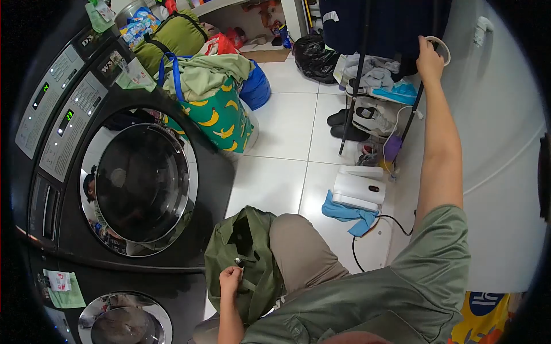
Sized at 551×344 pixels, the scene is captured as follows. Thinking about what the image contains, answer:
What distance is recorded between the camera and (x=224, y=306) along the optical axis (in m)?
0.371

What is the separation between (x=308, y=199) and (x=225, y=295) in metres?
0.654

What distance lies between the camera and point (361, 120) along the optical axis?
81.5cm

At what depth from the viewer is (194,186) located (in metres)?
0.716

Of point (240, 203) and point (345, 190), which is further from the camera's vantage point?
point (240, 203)

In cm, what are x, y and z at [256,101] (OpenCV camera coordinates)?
(-18.7, -55.9, 119.4)

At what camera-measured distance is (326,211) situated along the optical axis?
83.6 centimetres

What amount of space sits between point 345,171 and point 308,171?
209mm

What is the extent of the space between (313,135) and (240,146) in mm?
461

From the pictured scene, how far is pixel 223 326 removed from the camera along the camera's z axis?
31.8 cm

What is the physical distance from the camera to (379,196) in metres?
0.772

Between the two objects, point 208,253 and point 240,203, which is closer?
point 208,253

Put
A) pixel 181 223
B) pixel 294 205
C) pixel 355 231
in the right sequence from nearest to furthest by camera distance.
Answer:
pixel 181 223, pixel 355 231, pixel 294 205

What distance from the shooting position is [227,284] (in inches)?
16.43

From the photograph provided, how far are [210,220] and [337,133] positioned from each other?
3.096ft

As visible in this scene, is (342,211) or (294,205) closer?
(342,211)

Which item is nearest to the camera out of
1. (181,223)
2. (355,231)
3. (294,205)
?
(181,223)

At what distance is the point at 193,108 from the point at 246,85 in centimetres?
59.5

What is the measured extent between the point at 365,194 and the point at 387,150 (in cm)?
24.5

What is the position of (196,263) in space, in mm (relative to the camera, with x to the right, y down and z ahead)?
(-504, 504, 859)

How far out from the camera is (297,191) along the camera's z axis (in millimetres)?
942

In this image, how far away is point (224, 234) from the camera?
26.11 inches

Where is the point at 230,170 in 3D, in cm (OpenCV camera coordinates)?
(-30.3, -4.1, 101.2)
